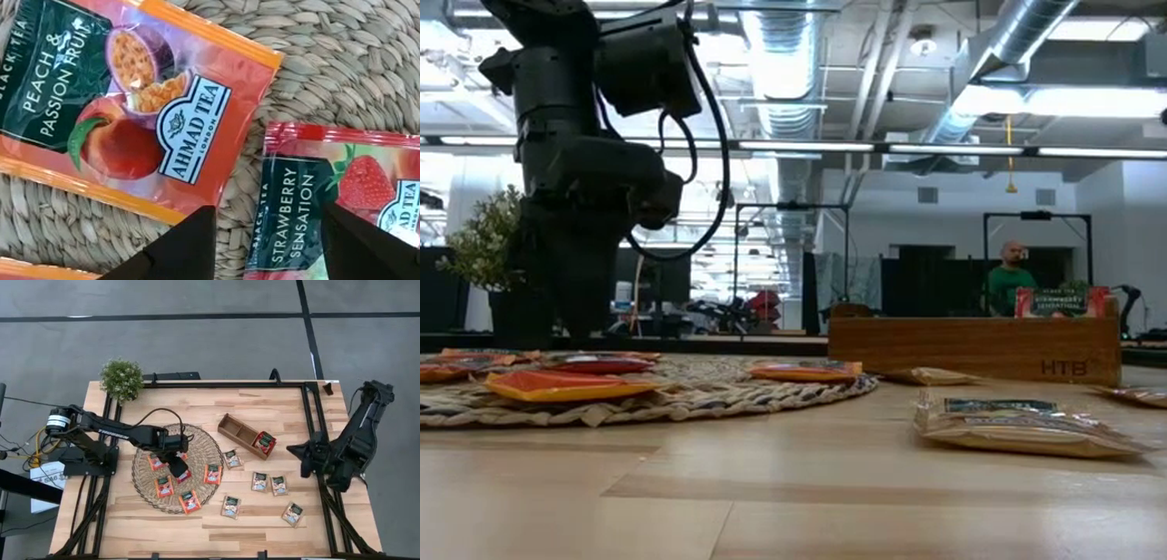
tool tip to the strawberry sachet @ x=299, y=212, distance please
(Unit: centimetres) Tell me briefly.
Looks like 2.0 centimeters.
